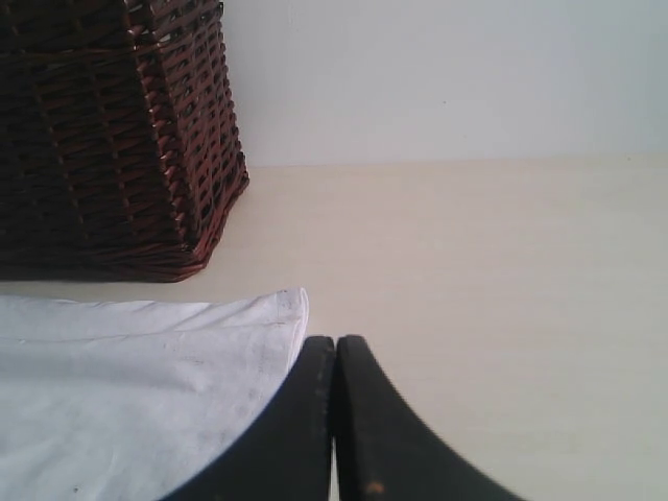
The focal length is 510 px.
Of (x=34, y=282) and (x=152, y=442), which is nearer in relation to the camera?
(x=152, y=442)

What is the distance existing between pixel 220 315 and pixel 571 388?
255mm

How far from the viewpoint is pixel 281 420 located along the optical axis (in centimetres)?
8.1

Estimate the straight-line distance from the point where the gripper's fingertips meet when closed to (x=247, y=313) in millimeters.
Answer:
296

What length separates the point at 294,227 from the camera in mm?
531

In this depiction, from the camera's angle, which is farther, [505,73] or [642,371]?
[505,73]

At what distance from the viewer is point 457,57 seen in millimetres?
581

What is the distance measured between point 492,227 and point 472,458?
268mm

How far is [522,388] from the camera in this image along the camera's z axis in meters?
0.339

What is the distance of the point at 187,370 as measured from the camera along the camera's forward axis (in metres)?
0.359

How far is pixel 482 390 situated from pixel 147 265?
0.971ft

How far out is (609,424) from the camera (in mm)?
312

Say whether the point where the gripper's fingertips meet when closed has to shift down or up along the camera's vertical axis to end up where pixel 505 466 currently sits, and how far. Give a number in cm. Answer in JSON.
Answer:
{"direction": "down", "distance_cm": 10.1}

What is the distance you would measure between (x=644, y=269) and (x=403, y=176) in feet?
0.901

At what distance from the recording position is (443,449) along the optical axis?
0.074 metres

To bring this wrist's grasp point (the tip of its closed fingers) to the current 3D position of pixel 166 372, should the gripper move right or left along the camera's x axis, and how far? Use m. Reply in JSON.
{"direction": "left", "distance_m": 0.114}

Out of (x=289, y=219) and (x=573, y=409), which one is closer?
(x=573, y=409)

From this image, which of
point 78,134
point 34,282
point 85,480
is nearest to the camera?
point 85,480

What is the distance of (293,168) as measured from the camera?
2.169ft

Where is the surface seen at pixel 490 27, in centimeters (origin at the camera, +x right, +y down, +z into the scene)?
(17.1, -21.9, 56.2)

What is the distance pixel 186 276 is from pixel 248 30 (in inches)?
11.45

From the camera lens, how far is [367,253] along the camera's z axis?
483mm

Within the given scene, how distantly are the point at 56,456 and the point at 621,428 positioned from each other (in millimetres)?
334

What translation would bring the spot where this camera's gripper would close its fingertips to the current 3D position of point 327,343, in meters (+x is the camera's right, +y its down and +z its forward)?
(-0.001, -0.007, -0.008)

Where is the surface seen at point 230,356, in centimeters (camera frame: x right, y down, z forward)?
(-7.3, 9.0, 36.8)

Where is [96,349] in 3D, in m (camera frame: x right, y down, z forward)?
(-0.171, 0.086, 0.377)

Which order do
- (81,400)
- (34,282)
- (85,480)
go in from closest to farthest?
(85,480) → (81,400) → (34,282)
